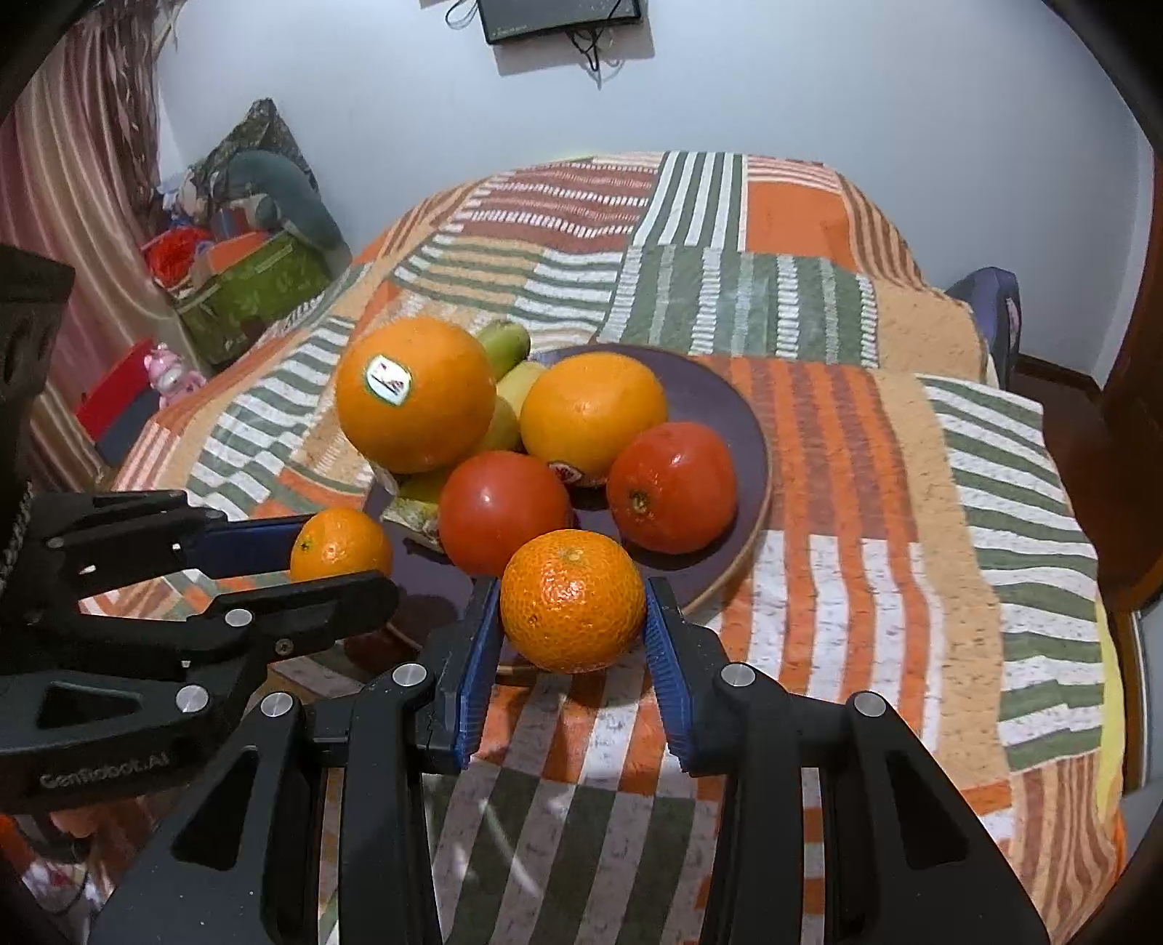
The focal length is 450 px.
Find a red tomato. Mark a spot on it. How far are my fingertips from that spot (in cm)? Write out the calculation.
Where the fingertips would meet: pixel (572, 605), depth ≈ 12.9 cm
Red tomato: pixel (672, 483), depth ≈ 13.8 cm
Ahead = object depth − fingertip depth = 13.8 − 12.9 = 0.9 cm
Right of the fingertips ≈ 3.1 cm
Down from the fingertips ≈ -3.6 cm
Straight-line distance = √(ahead² + right² + down²) = √(0.9² + 3.1² + (-3.6)²) = 4.8 cm
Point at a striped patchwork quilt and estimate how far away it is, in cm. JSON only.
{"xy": [922, 565], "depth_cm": 13.8}
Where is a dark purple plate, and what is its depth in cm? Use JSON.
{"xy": [434, 589], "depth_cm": 17.5}
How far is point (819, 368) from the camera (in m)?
0.228
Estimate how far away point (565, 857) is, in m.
0.095
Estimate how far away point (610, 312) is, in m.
0.338
